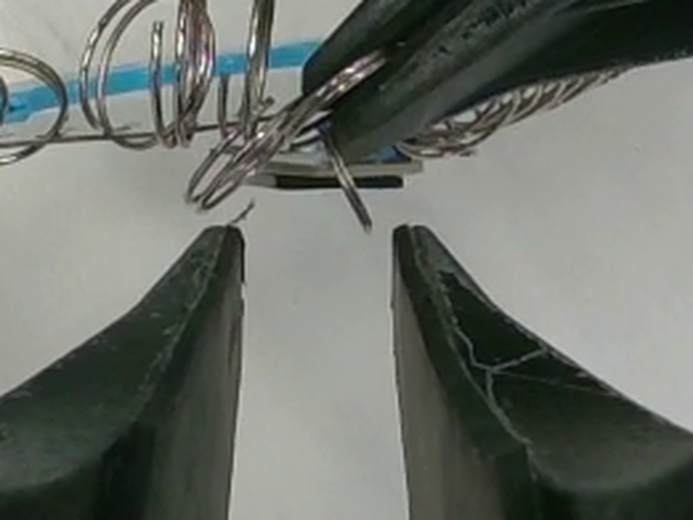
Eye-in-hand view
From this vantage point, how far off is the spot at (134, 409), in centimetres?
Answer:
Roughly 8.4 cm
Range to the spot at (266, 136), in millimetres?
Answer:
Roughly 144 mm
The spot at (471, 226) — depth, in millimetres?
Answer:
Roughly 368 mm
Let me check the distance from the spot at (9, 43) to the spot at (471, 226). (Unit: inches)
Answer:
Roughly 6.6 in
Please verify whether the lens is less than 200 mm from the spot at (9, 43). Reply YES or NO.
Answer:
NO
